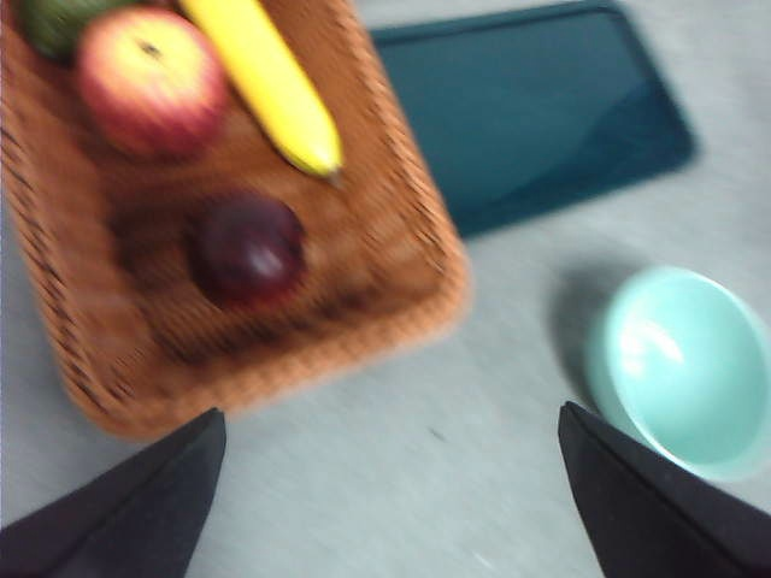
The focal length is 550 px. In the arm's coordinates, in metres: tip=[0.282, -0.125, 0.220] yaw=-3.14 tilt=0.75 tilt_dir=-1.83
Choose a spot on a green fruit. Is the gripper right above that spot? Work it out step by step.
Green fruit: pixel (62, 18)
Where the gripper would land: (312, 465)
Offset right in the picture ≈ -0.144 m
Offset up in the picture ≈ 0.209 m
Picture right, in the arm's axes = (cos(yaw), sin(yaw)) = (cos(-3.14), sin(-3.14)) = (-1.000, -0.002)
Picture up, in the arm's axes = (-sin(yaw), cos(yaw)) = (0.002, -1.000)
Move = offset right · picture right + offset up · picture up = -0.144 · (-1.000, -0.002) + 0.209 · (0.002, -1.000) = (0.144, -0.209) m
Target = tip + move = (0.282, -0.125) + (0.144, -0.209) = (0.426, -0.334) m
Length of the move = √(0.144² + (-0.209)²) = 0.254 m
Lined up (within 0.02 m)? 0.254 ≥ 0.02, so no
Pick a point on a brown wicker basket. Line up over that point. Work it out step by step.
Brown wicker basket: pixel (422, 289)
Where the gripper would land: (312, 465)
Offset right in the picture ≈ 0.050 m
Offset up in the picture ≈ 0.089 m
Picture right, in the arm's axes = (cos(yaw), sin(yaw)) = (cos(-3.14), sin(-3.14)) = (-1.000, -0.002)
Picture up, in the arm's axes = (-sin(yaw), cos(yaw)) = (0.002, -1.000)
Move = offset right · picture right + offset up · picture up = 0.050 · (-1.000, -0.002) + 0.089 · (0.002, -1.000) = (-0.050, -0.089) m
Target = tip + move = (0.282, -0.125) + (-0.050, -0.089) = (0.232, -0.214) m
Length of the move = √((-0.050)² + (-0.089)²) = 0.102 m
Already lined up (within 0.02 m)? 0.102 ≥ 0.02, so no
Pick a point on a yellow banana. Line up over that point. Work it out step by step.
Yellow banana: pixel (264, 78)
Where the gripper would land: (312, 465)
Offset right in the picture ≈ -0.043 m
Offset up in the picture ≈ 0.199 m
Picture right, in the arm's axes = (cos(yaw), sin(yaw)) = (cos(-3.14), sin(-3.14)) = (-1.000, -0.002)
Picture up, in the arm's axes = (-sin(yaw), cos(yaw)) = (0.002, -1.000)
Move = offset right · picture right + offset up · picture up = -0.043 · (-1.000, -0.002) + 0.199 · (0.002, -1.000) = (0.043, -0.199) m
Target = tip + move = (0.282, -0.125) + (0.043, -0.199) = (0.325, -0.324) m
Length of the move = √(0.043² + (-0.199)²) = 0.204 m
Already lined up (within 0.02 m)? 0.204 ≥ 0.02, so no
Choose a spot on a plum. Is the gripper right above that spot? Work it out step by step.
Plum: pixel (249, 249)
Where the gripper would land: (312, 465)
Offset right in the picture ≈ -0.041 m
Offset up in the picture ≈ 0.092 m
Picture right, in the arm's axes = (cos(yaw), sin(yaw)) = (cos(-3.14), sin(-3.14)) = (-1.000, -0.002)
Picture up, in the arm's axes = (-sin(yaw), cos(yaw)) = (0.002, -1.000)
Move = offset right · picture right + offset up · picture up = -0.041 · (-1.000, -0.002) + 0.092 · (0.002, -1.000) = (0.041, -0.092) m
Target = tip + move = (0.282, -0.125) + (0.041, -0.092) = (0.323, -0.217) m
Length of the move = √(0.041² + (-0.092)²) = 0.101 m
Lined up (within 0.02 m)? 0.101 ≥ 0.02, so no
